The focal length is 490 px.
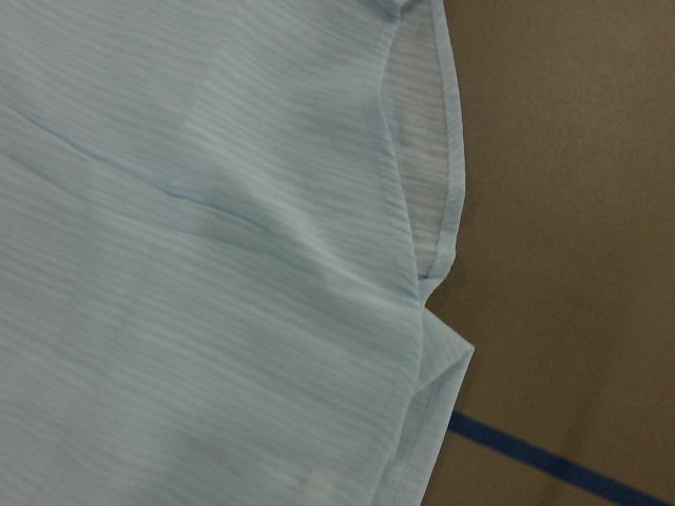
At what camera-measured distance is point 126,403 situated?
0.234 meters

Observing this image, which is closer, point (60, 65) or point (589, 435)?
point (589, 435)

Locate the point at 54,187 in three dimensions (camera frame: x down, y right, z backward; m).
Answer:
(-0.033, -0.145, -0.249)

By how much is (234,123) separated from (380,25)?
0.291ft

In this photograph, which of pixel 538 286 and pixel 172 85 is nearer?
pixel 538 286

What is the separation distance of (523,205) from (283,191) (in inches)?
4.61

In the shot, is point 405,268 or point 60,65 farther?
point 60,65

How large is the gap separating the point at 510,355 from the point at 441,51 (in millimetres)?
153

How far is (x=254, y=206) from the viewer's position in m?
0.242

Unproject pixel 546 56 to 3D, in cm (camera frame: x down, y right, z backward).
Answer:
(-9.7, 10.3, -24.2)

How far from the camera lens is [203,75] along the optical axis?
0.251 m

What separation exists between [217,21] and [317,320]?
0.163 metres

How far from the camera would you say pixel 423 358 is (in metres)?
0.227

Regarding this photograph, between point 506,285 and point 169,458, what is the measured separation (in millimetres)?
181

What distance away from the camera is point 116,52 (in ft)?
0.837

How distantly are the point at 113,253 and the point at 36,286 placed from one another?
0.140 ft

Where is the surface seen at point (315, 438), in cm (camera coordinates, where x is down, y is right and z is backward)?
(8.8, -1.1, -22.9)

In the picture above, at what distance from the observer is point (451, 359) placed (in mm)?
227

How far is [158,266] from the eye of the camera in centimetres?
23.9

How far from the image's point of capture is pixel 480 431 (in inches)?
8.81

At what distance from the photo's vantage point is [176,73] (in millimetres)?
252
